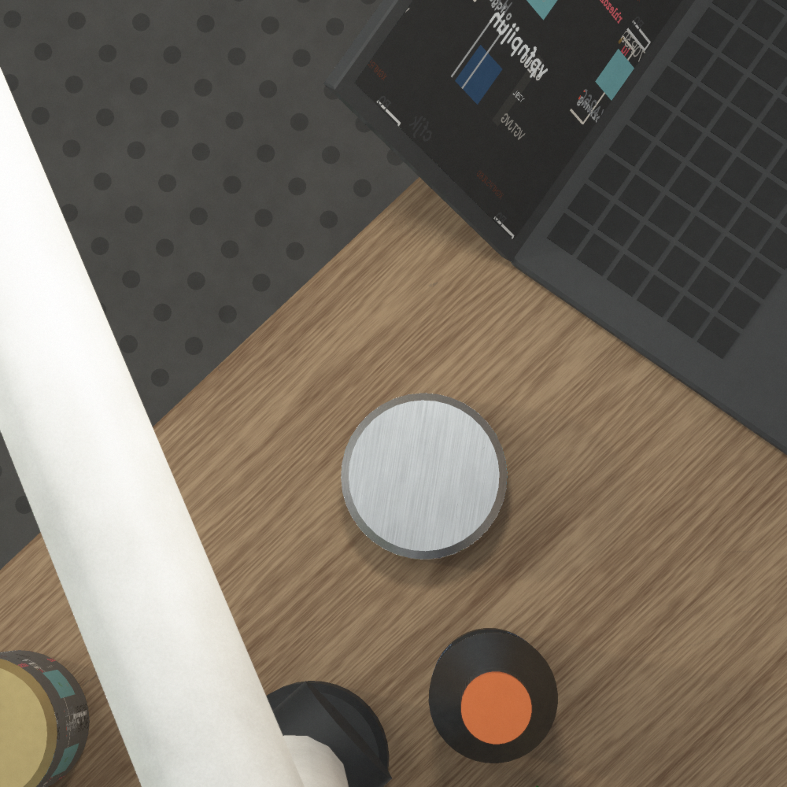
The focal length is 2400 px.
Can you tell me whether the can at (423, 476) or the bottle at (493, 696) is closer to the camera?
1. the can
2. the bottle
2. the bottle

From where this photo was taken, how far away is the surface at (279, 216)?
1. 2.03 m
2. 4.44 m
1. 2.03 m

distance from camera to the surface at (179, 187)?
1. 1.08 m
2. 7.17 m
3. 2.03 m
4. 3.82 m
3. 2.03 m

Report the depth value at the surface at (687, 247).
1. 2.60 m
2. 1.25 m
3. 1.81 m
2. 1.25 m

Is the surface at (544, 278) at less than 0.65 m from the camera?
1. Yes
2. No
2. No

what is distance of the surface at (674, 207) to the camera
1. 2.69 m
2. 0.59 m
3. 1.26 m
3. 1.26 m

